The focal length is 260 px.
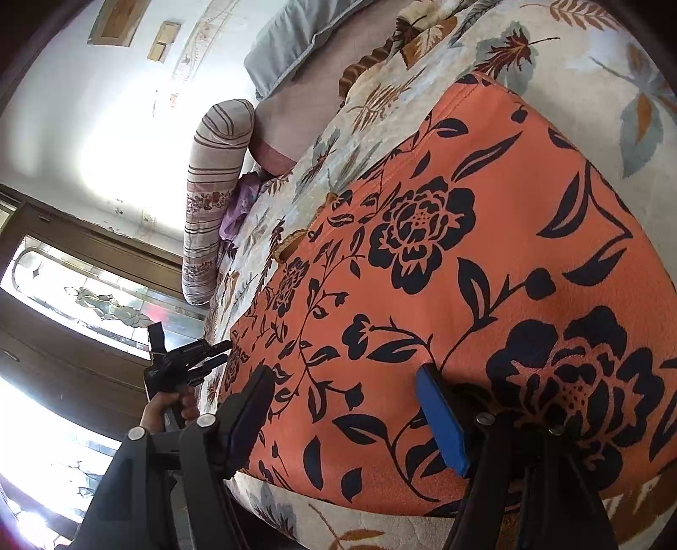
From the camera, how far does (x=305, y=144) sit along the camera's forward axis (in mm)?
553

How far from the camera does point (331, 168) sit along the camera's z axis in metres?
0.360

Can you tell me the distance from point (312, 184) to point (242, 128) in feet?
0.947

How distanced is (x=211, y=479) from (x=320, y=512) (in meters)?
0.150

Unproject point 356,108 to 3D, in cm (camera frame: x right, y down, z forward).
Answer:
(2.3, -34.2, 38.0)

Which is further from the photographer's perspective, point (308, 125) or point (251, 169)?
point (251, 169)

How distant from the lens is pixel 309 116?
49.7cm

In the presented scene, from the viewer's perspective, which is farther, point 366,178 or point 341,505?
point 366,178

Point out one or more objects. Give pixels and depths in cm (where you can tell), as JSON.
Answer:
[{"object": "leaf-patterned blanket", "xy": [593, 43]}, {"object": "orange garment", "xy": [443, 253], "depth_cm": 11.7}, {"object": "glazed wooden door", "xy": [83, 296]}, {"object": "grey pillow", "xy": [295, 43]}, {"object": "striped bolster", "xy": [215, 191], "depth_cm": 57.7}]

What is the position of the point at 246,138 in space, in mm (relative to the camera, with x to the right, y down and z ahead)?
(-232, -383, 510)

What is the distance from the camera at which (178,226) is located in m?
1.151

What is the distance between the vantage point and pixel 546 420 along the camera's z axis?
6.2 cm

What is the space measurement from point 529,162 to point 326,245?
18.2 centimetres

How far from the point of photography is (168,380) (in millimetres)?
298

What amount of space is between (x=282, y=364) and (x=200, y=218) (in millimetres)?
598

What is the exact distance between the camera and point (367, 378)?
0.126 meters

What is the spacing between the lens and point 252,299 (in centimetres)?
47.3

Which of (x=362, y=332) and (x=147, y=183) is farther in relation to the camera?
(x=147, y=183)
